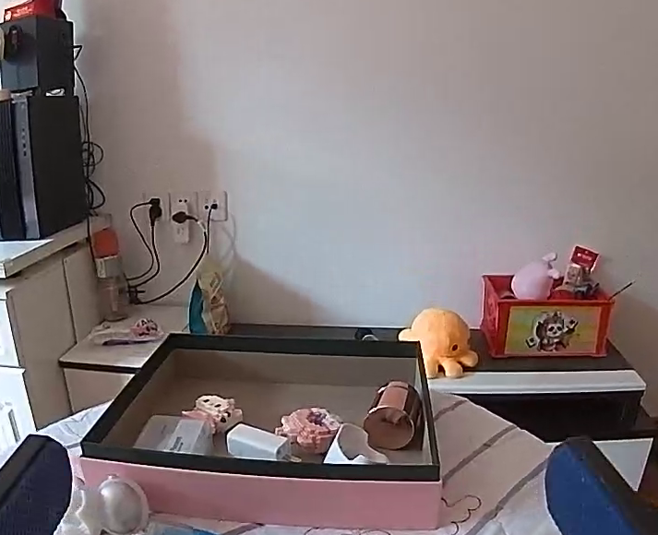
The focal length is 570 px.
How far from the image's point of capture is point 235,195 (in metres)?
1.588

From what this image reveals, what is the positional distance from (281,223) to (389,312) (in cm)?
39.9

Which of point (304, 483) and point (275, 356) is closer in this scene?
point (304, 483)

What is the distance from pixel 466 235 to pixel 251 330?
66.5 centimetres

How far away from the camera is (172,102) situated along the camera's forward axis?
1539 millimetres

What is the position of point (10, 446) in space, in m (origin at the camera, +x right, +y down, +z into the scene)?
(-0.814, 0.459, 1.246)

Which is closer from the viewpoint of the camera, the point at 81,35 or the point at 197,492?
the point at 197,492

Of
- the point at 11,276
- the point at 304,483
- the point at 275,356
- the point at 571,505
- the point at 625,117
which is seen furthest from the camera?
the point at 625,117

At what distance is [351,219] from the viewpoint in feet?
5.187

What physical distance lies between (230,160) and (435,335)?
739mm

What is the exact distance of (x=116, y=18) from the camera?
58.61 inches

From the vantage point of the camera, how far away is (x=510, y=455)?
0.482 metres

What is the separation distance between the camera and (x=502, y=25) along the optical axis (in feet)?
4.659

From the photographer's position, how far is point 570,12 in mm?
1390

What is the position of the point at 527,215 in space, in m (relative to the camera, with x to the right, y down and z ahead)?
(0.561, -0.148, 1.538)

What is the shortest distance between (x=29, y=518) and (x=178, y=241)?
5.184ft

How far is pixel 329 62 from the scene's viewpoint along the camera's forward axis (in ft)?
4.867
